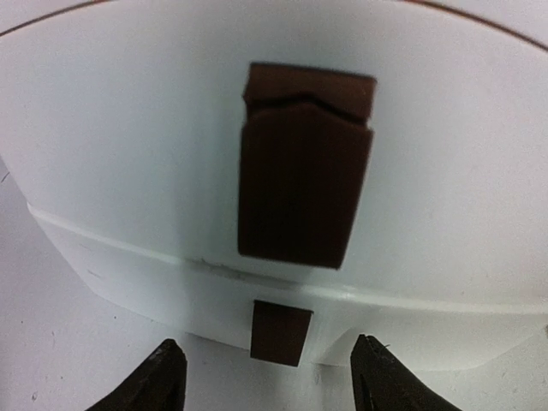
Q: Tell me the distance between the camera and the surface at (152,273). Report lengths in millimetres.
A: 104 millimetres
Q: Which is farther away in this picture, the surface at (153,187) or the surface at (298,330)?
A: the surface at (298,330)
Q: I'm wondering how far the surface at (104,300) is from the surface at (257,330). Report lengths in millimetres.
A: 113 millimetres
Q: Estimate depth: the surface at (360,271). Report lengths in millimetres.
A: 72 millimetres
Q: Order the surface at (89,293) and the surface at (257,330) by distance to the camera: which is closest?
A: the surface at (257,330)
